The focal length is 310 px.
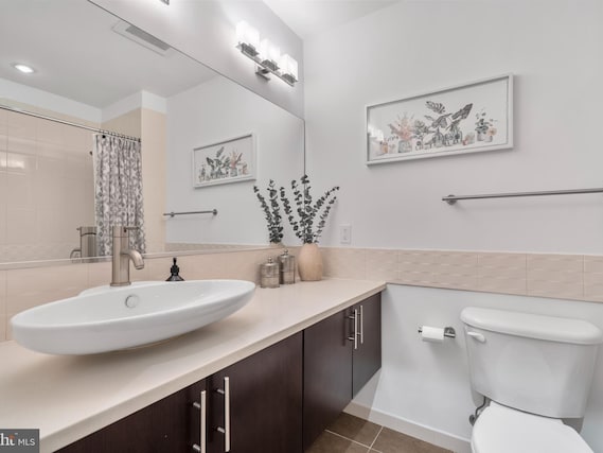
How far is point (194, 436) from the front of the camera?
27.3 inches

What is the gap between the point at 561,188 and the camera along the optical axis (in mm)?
1303

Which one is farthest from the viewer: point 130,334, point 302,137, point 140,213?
point 302,137

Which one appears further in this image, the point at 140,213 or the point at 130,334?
the point at 140,213

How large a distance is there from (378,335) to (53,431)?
4.90 ft

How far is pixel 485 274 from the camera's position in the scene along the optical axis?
4.72 ft

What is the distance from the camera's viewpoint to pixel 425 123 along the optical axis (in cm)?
159

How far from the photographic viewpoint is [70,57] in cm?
102

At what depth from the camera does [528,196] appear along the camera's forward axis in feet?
4.45

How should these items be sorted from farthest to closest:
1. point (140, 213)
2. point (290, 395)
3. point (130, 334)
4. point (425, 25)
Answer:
point (425, 25) → point (140, 213) → point (290, 395) → point (130, 334)

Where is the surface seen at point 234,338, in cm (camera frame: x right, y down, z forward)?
(-18, 31, 85)

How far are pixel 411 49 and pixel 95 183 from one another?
1.63 m

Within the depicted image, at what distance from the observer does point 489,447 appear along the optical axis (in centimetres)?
97

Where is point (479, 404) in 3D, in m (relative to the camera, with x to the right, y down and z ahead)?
(0.84, 0.84, 1.45)

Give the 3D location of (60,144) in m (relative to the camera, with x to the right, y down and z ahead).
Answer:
(-0.74, -0.25, 0.97)

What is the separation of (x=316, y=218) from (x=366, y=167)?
1.43 ft

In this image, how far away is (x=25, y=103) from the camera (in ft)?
2.99

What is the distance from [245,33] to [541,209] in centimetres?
163

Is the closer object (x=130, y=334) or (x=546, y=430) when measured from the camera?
(x=130, y=334)

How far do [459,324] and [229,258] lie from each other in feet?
3.83

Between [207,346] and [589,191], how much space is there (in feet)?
4.90

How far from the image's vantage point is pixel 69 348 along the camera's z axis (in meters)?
0.59

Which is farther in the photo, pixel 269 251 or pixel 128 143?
pixel 269 251
